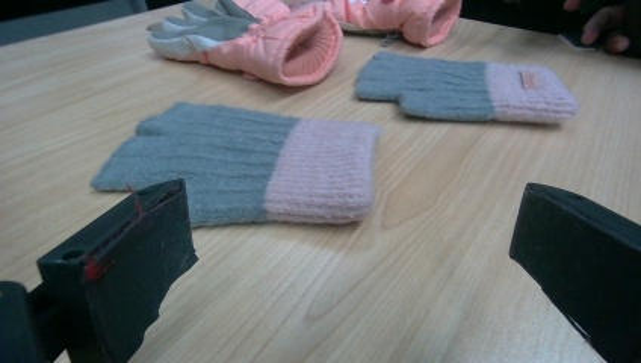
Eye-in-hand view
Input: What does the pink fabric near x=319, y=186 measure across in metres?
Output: 0.054 m.
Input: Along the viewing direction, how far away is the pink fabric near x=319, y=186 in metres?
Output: 0.165 m.
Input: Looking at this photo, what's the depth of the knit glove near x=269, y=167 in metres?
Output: 0.183 m.
